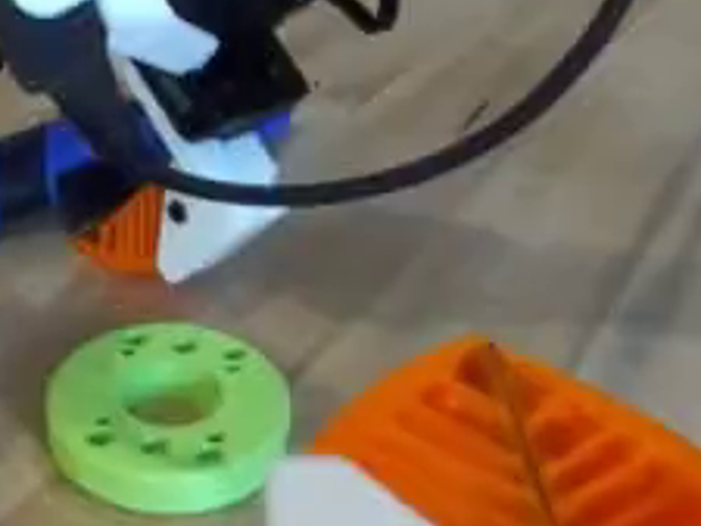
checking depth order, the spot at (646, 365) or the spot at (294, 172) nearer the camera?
the spot at (646, 365)

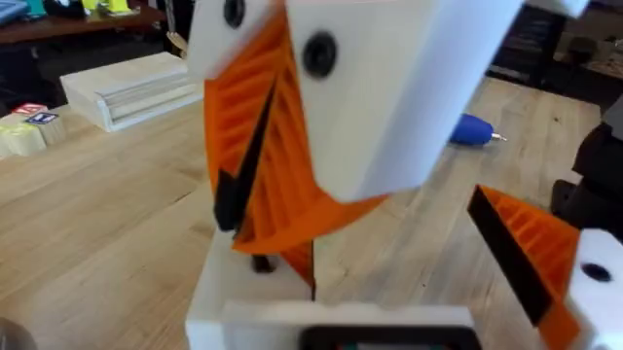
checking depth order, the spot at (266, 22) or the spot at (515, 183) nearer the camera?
the spot at (266, 22)

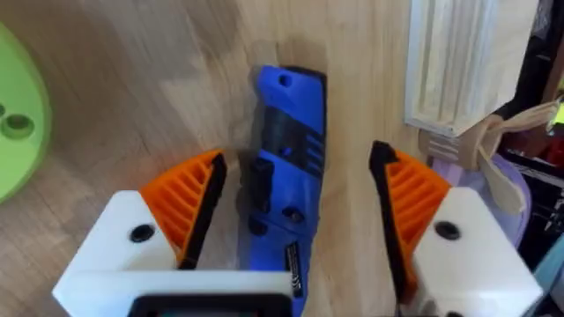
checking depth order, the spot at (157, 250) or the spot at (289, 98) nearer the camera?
the spot at (157, 250)

